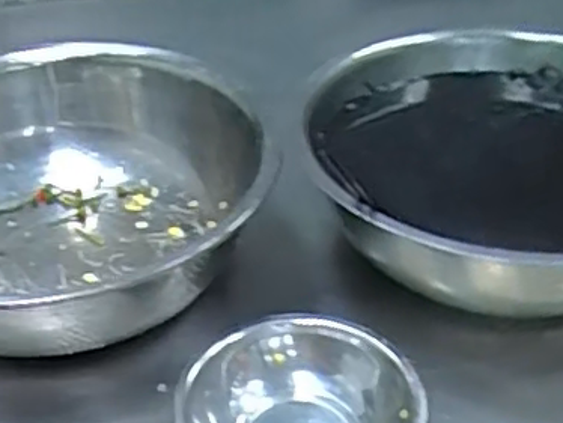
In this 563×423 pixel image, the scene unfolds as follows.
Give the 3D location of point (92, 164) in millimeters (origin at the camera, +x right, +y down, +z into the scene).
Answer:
(-191, -47, 883)

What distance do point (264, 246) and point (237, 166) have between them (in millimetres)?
79

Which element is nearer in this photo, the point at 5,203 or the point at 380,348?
the point at 380,348

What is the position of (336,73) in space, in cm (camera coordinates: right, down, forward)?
(5.4, -13.7, 88.1)

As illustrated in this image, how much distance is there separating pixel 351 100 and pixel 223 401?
0.403 meters

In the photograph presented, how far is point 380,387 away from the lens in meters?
0.609

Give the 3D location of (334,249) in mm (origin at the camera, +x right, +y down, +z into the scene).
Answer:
(52, 37, 846)

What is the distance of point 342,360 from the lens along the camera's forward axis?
615 millimetres

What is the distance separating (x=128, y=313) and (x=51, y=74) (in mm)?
337

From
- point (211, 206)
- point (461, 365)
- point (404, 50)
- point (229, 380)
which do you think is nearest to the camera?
point (229, 380)

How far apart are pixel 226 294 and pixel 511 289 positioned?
0.770 feet

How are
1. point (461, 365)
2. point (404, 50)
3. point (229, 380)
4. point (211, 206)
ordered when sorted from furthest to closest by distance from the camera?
1. point (404, 50)
2. point (211, 206)
3. point (461, 365)
4. point (229, 380)

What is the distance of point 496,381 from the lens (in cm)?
69.5

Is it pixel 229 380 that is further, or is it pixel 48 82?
pixel 48 82

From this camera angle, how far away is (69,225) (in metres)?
0.846

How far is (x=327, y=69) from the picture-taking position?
870 millimetres

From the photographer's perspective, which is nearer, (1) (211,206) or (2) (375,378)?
(2) (375,378)

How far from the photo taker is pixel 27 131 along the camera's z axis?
0.841 metres

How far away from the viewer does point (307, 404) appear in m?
0.655

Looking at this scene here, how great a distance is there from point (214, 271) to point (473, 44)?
0.385 metres

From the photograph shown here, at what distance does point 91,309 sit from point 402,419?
0.244m

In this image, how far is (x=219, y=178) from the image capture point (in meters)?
0.836

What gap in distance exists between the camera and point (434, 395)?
649 millimetres
